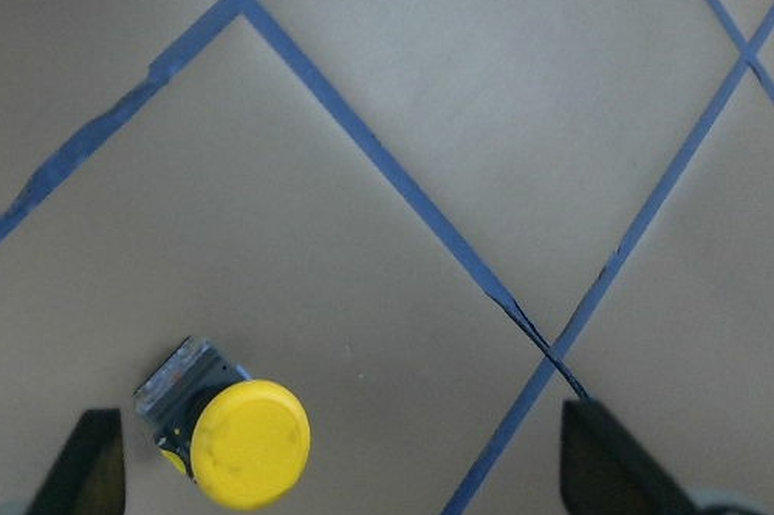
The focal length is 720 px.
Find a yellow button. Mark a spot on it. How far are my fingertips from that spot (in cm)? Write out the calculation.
Where the fingertips would meet: pixel (336, 421), depth ≈ 16.0 cm
Yellow button: pixel (251, 441), depth ≈ 21.9 cm
Ahead = object depth − fingertip depth = 21.9 − 16.0 = 5.9 cm
Right of the fingertips ≈ -2.1 cm
Down from the fingertips ≈ 2.8 cm
Straight-line distance = √(ahead² + right² + down²) = √(5.9² + (-2.1)² + 2.8²) = 6.9 cm
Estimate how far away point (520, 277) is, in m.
0.359
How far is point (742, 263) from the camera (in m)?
0.428
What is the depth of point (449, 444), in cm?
33.9
